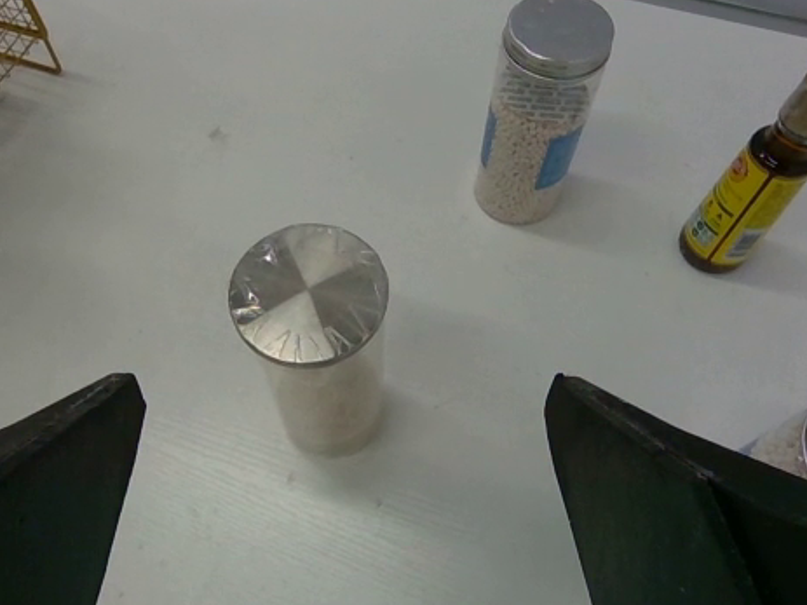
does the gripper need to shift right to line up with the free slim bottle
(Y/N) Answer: Y.
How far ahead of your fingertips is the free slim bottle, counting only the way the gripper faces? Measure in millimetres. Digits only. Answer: 215
